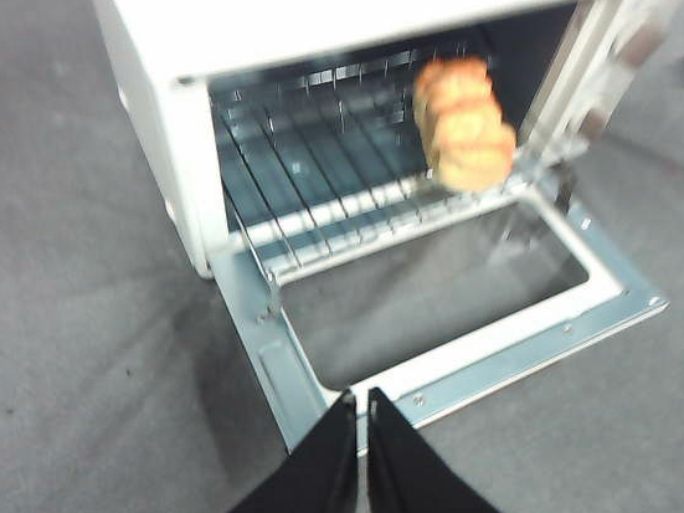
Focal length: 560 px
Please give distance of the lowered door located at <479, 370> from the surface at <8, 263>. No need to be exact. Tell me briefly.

About 34 cm.

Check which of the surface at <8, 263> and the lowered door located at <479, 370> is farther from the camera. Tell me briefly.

The surface at <8, 263> is farther.

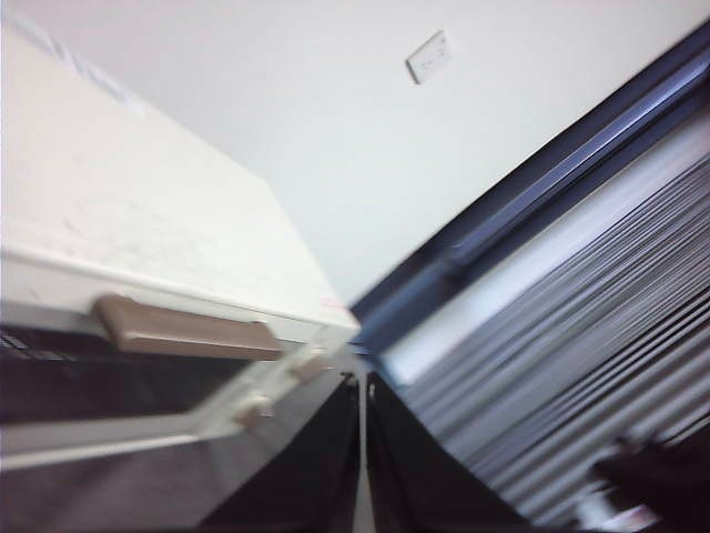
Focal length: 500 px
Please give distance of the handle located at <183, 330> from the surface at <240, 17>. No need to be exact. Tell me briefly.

About 62 cm.

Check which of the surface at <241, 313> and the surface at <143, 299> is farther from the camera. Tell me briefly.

The surface at <241, 313> is farther.

